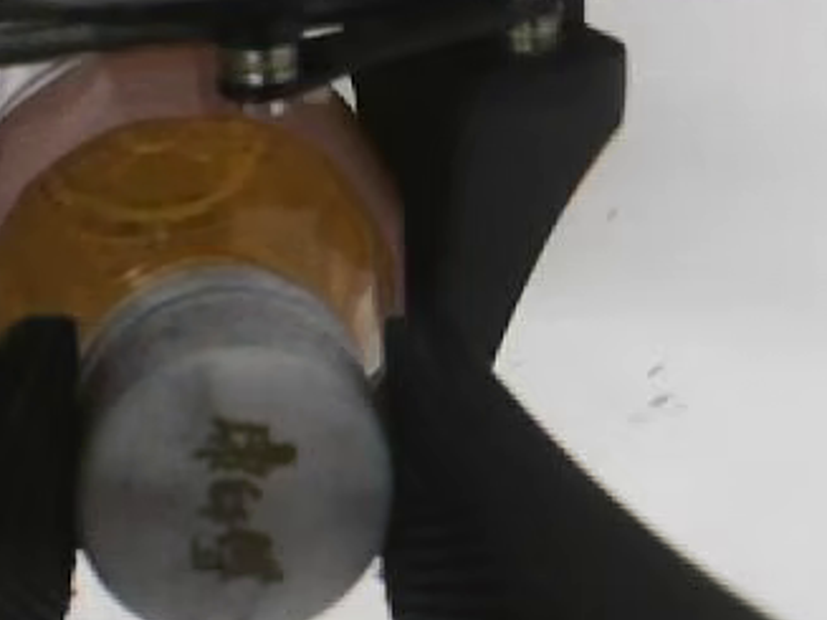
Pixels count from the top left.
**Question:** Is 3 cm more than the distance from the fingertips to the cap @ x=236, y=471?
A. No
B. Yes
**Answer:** B.

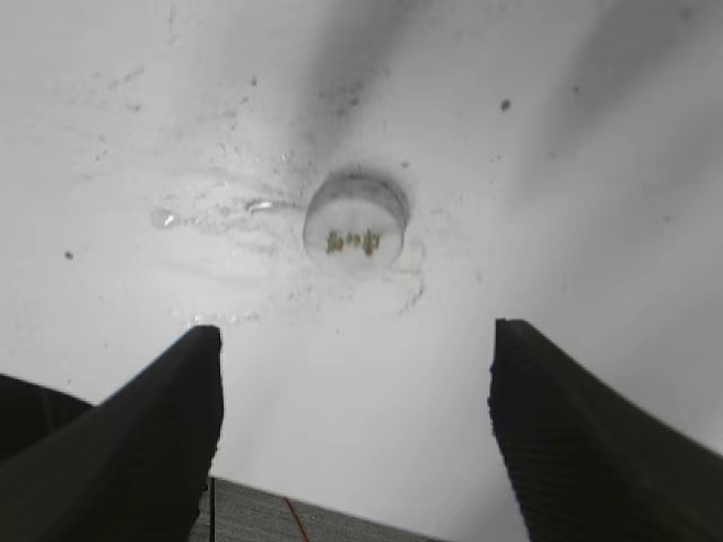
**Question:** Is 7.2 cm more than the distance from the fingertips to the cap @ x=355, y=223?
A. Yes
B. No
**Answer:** A.

